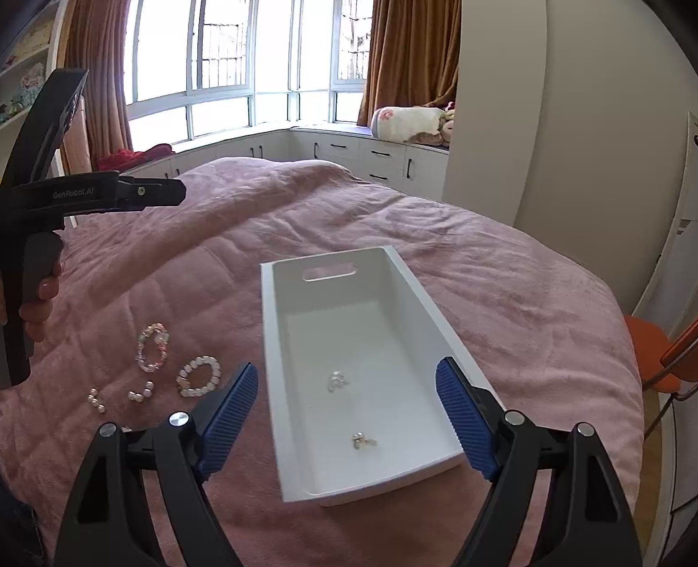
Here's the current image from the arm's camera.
- viewer distance to pixel (400, 456): 246 millimetres
- point-to-point distance the pink bedspread located at (437, 277)–the white tray located at (277, 348): 339 millimetres
- the white tray located at (277, 348) range from camera: 240 millimetres
- viewer distance to the pink bed located at (482, 282): 468 millimetres
- the pink bedspread located at (437, 277) camera distance: 481 millimetres
- more remote of pixel (449, 459) and pixel (217, 318): pixel (217, 318)
- closer to viewer pixel (536, 194) vs pixel (422, 92): pixel (536, 194)
